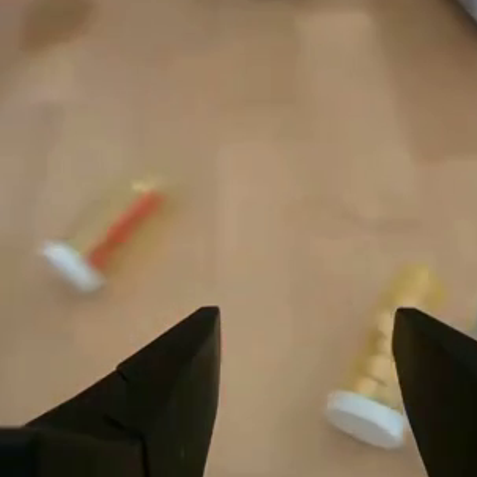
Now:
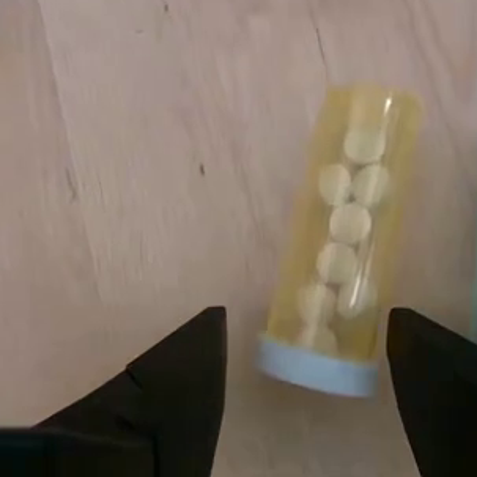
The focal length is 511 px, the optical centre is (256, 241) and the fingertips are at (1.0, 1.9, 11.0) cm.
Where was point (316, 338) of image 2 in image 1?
[375, 391]
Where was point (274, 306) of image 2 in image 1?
[346, 370]
